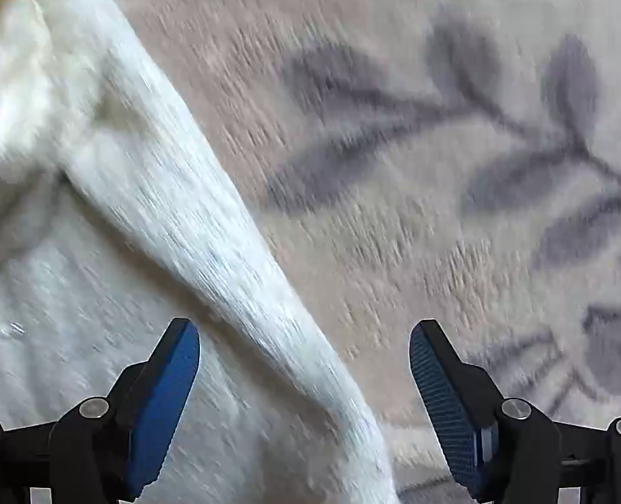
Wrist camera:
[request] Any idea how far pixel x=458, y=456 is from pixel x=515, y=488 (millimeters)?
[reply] 22 mm
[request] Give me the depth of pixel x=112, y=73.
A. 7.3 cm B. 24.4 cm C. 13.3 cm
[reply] C
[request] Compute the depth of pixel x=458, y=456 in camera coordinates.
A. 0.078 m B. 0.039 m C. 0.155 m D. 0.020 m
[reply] A
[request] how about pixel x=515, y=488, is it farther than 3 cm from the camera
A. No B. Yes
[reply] B
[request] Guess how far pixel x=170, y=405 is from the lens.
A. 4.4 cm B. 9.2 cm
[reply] B
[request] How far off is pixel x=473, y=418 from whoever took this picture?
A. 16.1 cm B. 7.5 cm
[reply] B
